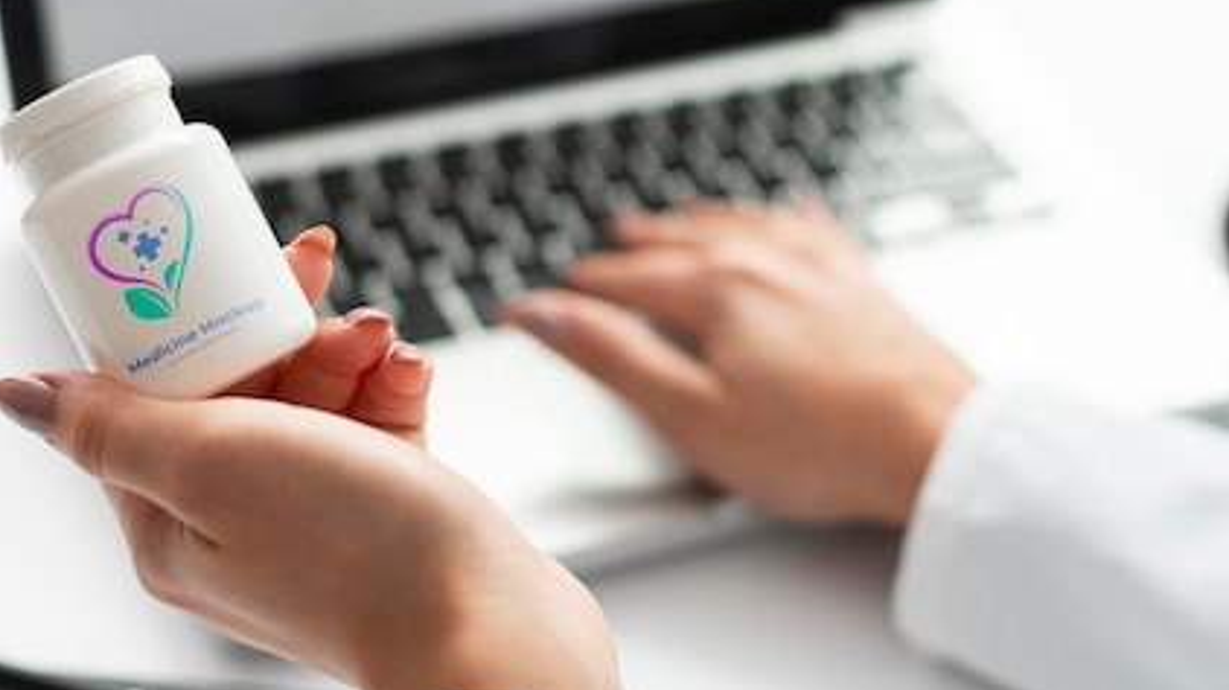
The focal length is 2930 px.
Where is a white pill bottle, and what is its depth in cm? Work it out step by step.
Position in the image: (149, 237)
Edge pixels: (56, 91), (243, 377)
Size in pixels = sqrt((243 - 56)^2 + (377 - 91)^2) = 342 px
Physical size: about 7.6 cm
Depth = focal length * physical size / size in pixels = 2930 * 7.6 / 342 = 65.1 cm
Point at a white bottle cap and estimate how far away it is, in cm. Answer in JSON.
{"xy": [80, 103], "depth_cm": 64.8}
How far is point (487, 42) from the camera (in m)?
1.011
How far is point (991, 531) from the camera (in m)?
0.815
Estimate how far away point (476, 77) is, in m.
1.013
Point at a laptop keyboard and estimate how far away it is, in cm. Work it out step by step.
Position in the image: (639, 164)
Edge pixels: (283, 234), (982, 141)
Size in pixels = sqrt((982 - 283)^2 + (234 - 141)^2) = 705 px
Physical size: about 23.3 cm
Depth = focal length * physical size / size in pixels = 2930 * 23.3 / 705 = 96.8 cm
